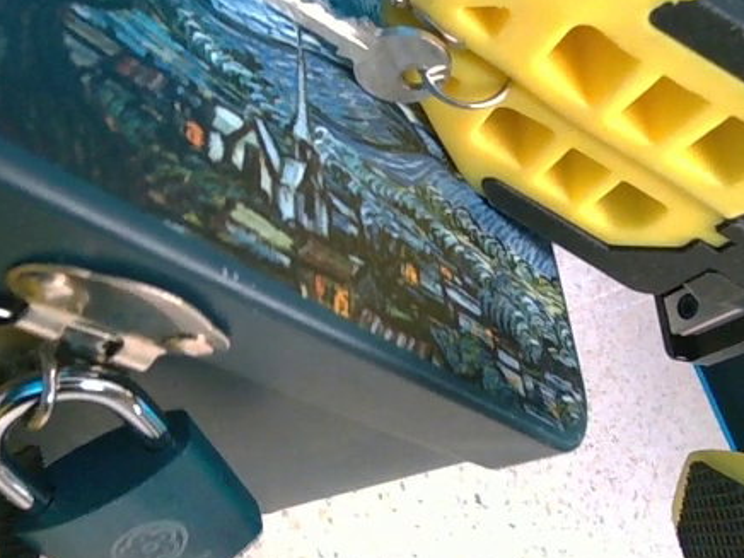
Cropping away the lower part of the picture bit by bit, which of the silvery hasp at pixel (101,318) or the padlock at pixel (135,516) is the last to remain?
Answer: The silvery hasp.
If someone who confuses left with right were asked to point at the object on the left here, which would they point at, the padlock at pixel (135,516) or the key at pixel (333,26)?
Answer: The key.
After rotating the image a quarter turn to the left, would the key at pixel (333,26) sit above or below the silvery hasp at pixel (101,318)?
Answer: Above.
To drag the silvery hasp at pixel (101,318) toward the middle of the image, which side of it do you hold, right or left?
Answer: Right.
